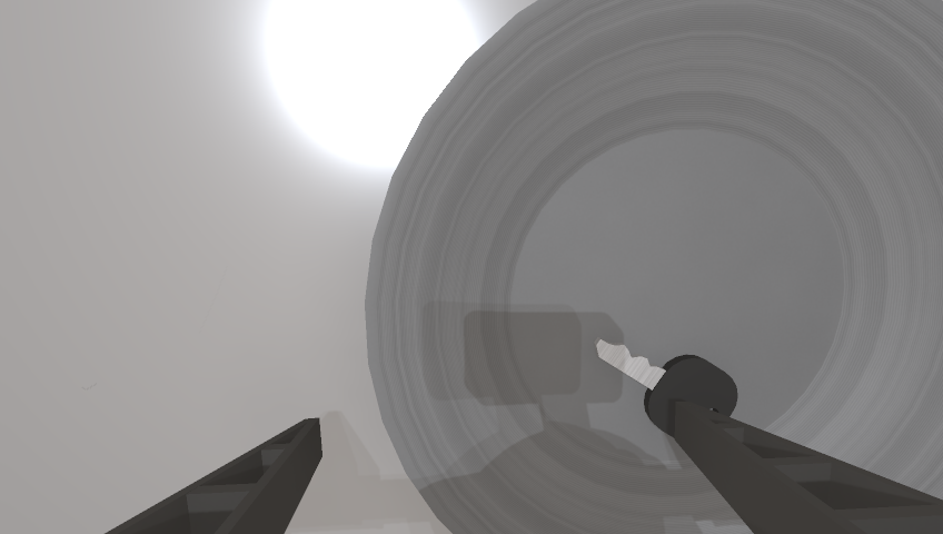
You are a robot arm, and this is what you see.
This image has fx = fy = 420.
Q1. How much do the fingers need to go left or right to get in line with the key?
A1. Right: 5.6 cm.

Q2. how far is the plate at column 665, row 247 off the gripper centerline, left or right?
A2. Right: 5.2 cm.

Q3. I need to line up with pixel column 359, row 378. How far sideways?
A3. Left: 4.5 cm.

Q4. Is pixel column 855, row 211 leftward or rightward of the gripper?
A4. Right.

Q5. Pixel column 0, row 0: left or right of the hand?
A5. Left.

Q6. Is pixel column 855, row 211 beyond where the jaws end up after a 1.8 cm advance along their pointing direction? (yes/no)
A6. No.

Q7. how far up or down should you move the gripper, in its own frame, to line up on the key?
A7. Up: 1.1 cm.

